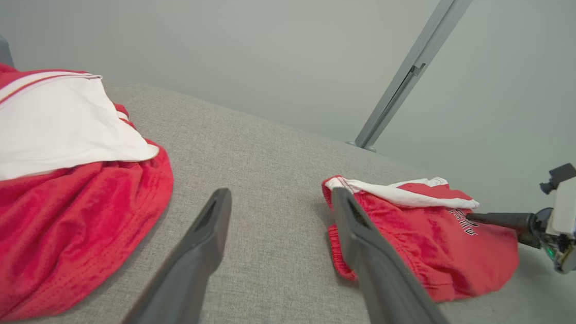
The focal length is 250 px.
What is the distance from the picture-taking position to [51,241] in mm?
142

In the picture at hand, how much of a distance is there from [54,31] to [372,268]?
821mm

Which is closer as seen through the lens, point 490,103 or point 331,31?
point 331,31

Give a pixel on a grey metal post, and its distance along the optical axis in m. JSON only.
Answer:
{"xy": [412, 67], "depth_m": 0.646}

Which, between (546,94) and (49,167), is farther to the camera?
(546,94)

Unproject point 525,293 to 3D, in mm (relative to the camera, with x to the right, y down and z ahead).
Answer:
(281, 157, 288)

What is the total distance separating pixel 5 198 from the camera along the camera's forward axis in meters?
0.142

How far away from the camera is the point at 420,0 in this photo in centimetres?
54.3

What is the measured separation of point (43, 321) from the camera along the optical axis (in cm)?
13.4

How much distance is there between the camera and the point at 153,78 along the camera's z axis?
0.637 metres

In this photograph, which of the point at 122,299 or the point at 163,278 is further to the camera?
the point at 122,299

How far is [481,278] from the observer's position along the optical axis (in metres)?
0.251

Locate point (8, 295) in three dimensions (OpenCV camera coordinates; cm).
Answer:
(-14.1, 6.8, 11.9)

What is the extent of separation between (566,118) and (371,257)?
1.049 metres

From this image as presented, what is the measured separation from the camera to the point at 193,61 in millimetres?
615

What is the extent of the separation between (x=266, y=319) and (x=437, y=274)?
0.163m

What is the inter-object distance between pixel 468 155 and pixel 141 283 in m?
0.951

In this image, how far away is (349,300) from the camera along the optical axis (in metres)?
0.206
